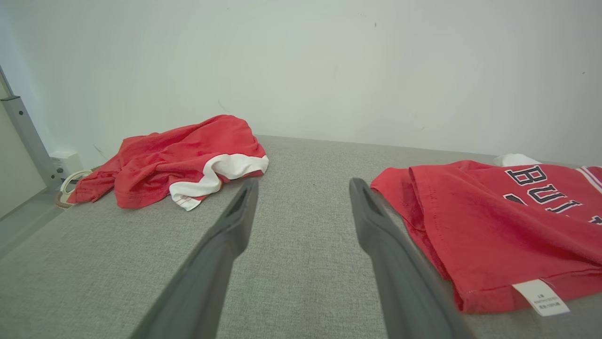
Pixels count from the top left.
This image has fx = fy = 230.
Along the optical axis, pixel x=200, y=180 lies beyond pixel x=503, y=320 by 4.0 inches.
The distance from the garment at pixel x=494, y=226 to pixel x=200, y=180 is 12.5 inches.
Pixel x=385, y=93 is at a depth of 22.6 inches.
